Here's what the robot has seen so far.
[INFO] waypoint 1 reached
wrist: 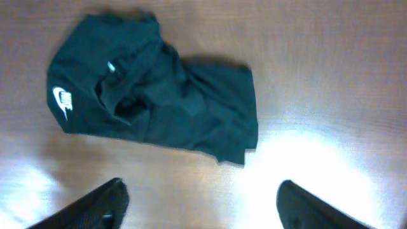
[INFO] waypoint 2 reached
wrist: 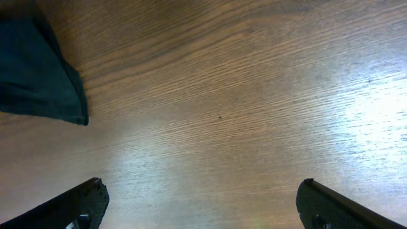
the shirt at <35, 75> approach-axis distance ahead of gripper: 16.5 centimetres.
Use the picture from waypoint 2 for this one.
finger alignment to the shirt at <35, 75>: Left 19.8 centimetres / up 1.1 centimetres.
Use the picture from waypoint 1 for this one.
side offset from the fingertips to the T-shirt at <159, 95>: Left 6.4 centimetres.
